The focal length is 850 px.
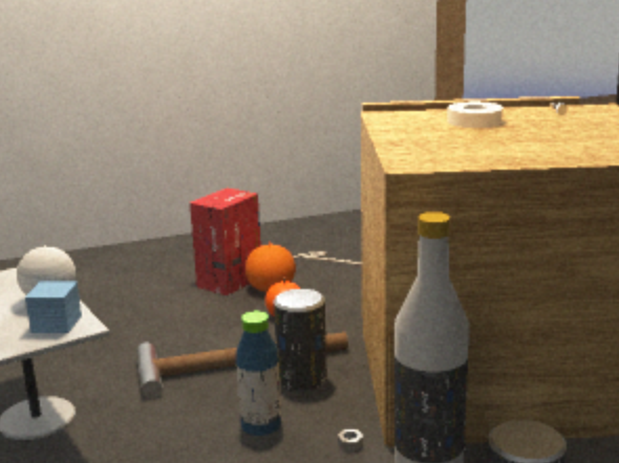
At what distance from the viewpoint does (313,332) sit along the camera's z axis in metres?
1.08

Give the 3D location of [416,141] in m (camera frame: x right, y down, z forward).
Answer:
(0.126, -0.105, 1.000)

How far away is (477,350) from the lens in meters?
0.95

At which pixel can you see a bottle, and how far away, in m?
(259,378), 0.994 m

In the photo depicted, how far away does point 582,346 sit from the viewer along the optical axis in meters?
0.95

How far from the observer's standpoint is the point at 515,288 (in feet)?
3.03

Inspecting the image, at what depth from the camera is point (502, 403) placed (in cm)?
97.2

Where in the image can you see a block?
(53, 306)

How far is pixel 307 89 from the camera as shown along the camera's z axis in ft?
5.56

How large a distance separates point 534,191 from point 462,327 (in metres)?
0.16

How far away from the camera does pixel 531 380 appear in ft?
3.16

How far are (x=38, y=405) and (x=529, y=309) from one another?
605 millimetres

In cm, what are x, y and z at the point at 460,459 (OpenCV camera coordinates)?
(16.3, 24.5, 90.5)

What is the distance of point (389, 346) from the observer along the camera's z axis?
0.94 meters

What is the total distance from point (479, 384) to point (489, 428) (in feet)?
0.20
